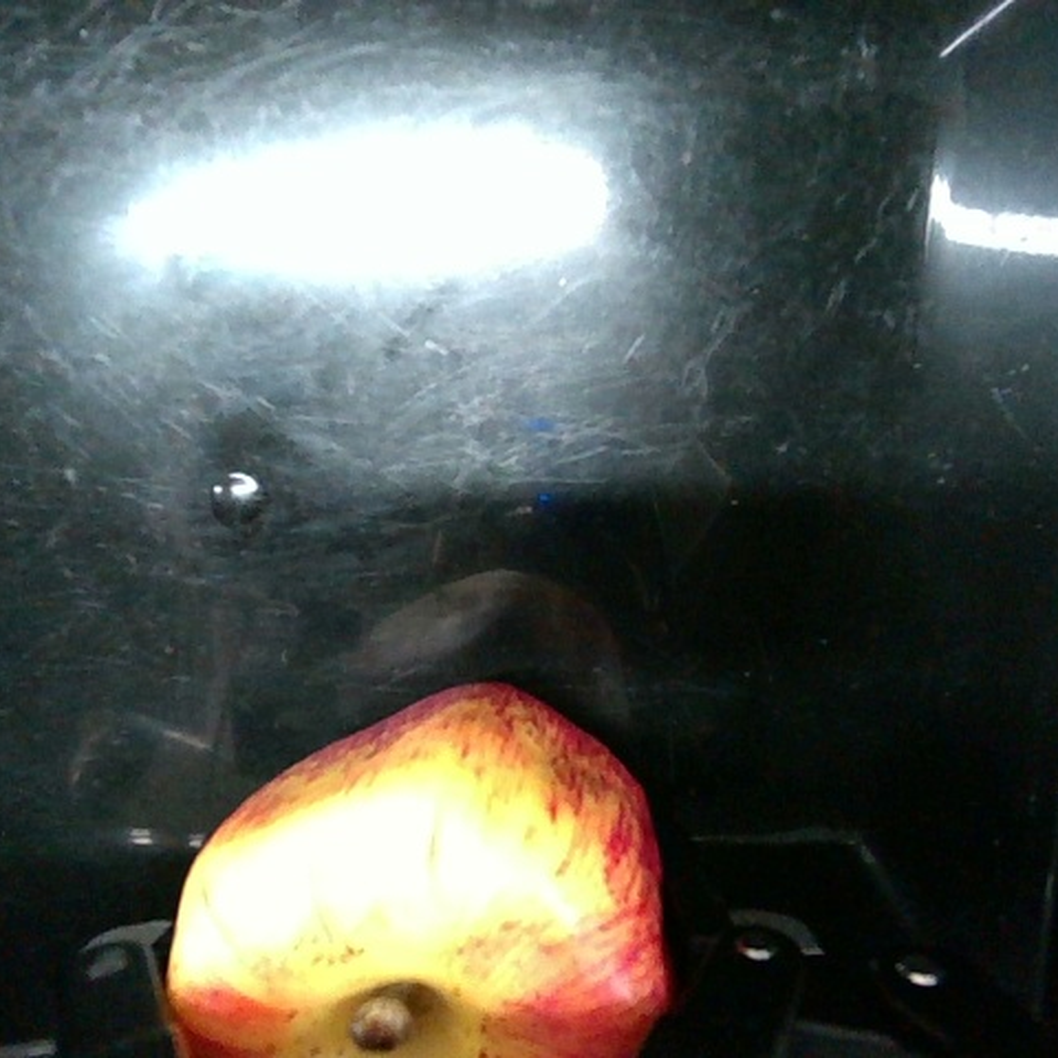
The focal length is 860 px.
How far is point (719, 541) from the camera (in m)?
0.147
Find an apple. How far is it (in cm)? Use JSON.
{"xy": [426, 876], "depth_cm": 10.6}
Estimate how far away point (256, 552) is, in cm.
15.0
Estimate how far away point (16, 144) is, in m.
0.139
